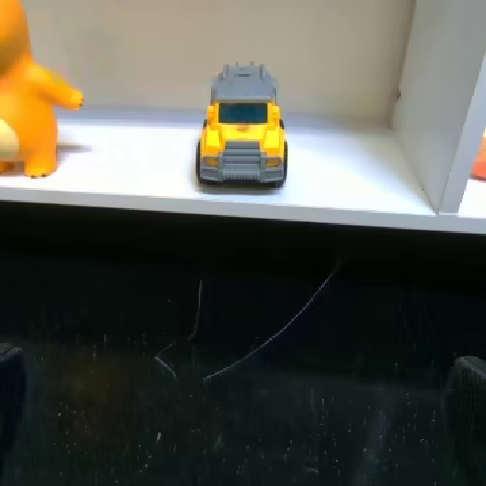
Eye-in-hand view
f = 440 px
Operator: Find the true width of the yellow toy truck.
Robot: Around 2.0 in
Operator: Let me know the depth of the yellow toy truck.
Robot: Around 11.0 in
